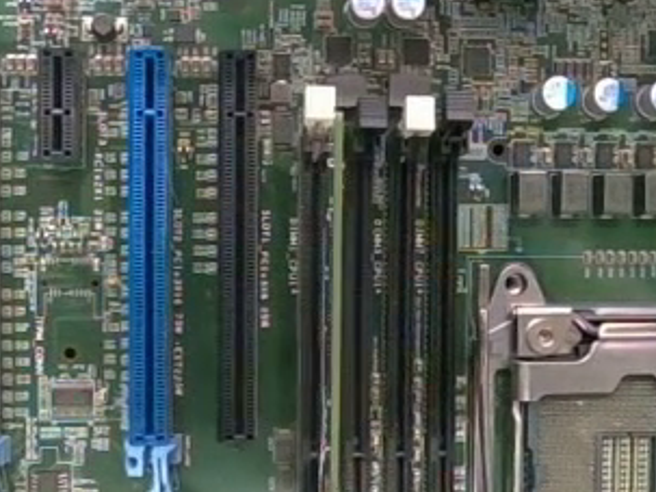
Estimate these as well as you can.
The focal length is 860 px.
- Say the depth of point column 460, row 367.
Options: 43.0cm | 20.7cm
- 20.7cm
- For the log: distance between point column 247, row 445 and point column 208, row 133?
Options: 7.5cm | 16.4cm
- 7.5cm
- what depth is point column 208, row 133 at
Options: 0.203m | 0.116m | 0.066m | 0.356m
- 0.203m
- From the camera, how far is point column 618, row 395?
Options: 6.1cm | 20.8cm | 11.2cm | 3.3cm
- 20.8cm
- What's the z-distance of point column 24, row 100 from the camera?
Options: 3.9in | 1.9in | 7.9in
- 7.9in
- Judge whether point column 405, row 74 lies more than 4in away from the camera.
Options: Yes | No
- Yes
